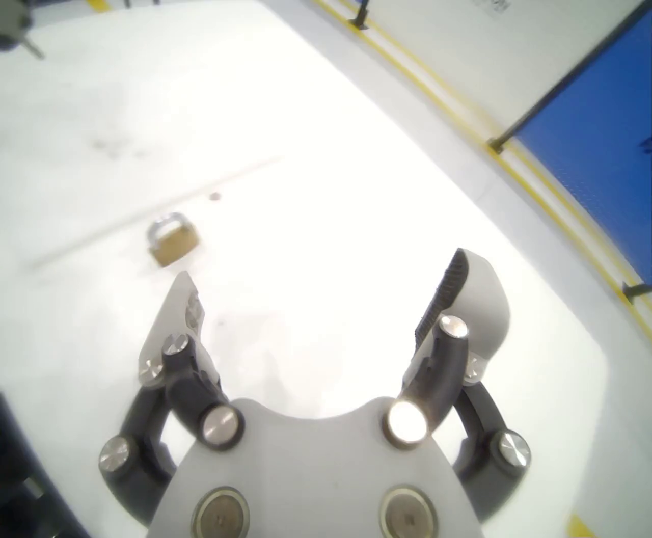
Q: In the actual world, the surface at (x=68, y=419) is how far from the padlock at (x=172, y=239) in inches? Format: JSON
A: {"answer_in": 6.5}
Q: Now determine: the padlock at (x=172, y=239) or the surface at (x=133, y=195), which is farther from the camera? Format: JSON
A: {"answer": "surface at (x=133, y=195)"}
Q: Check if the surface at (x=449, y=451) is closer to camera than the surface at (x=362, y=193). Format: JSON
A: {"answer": true}
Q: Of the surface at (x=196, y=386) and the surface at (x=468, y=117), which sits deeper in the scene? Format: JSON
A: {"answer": "surface at (x=468, y=117)"}
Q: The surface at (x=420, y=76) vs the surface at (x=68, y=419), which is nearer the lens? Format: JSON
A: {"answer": "surface at (x=68, y=419)"}
